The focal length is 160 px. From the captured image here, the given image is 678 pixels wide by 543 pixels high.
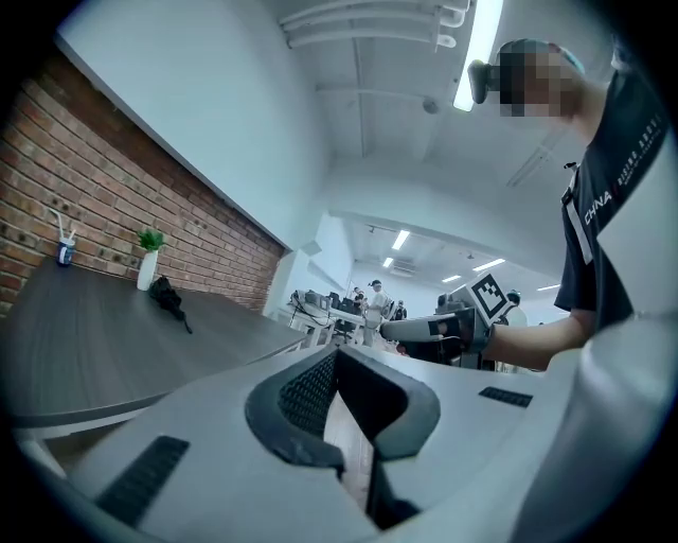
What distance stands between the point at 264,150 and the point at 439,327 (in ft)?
4.919

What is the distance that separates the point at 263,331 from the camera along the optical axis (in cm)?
79.0

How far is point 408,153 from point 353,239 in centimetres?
314.5

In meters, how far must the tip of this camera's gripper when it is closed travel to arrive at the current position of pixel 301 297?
1.605

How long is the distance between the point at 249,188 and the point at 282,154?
1.697 ft

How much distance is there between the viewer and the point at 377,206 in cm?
198.8

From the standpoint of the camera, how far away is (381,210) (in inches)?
77.33

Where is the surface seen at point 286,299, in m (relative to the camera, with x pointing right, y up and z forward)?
(-0.647, -0.405, 1.930)

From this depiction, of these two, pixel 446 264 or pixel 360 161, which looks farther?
pixel 446 264

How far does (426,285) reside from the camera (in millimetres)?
5433

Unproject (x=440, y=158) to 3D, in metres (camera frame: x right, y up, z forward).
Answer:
(1.609, 1.721, 1.986)

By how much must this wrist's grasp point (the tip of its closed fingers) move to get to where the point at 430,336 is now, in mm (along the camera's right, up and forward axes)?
(110, -36, 69)

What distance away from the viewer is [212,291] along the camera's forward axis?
106.1 cm

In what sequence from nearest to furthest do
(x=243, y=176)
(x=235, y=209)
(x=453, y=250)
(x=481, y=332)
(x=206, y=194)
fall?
1. (x=481, y=332)
2. (x=206, y=194)
3. (x=243, y=176)
4. (x=235, y=209)
5. (x=453, y=250)

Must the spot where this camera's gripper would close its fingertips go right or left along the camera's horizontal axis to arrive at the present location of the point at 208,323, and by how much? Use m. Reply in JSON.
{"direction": "left", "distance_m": 0.579}

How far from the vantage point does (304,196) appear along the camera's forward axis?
187.0 cm

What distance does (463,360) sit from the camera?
164 mm

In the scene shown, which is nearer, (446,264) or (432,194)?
(432,194)

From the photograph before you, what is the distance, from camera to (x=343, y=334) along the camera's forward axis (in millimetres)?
3954

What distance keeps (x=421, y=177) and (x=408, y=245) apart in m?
2.696

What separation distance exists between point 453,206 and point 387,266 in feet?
12.909

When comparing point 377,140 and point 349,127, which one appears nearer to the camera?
point 349,127

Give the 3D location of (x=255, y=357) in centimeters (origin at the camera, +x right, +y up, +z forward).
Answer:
(-29.6, -32.6, 49.3)

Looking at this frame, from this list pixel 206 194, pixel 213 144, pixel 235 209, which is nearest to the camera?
pixel 213 144

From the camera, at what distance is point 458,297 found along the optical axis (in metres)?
0.205

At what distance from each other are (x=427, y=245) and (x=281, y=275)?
391.1 cm

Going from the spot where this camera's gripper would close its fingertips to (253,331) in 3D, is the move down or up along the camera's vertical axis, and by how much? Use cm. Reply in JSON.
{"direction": "down", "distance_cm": 27.6}
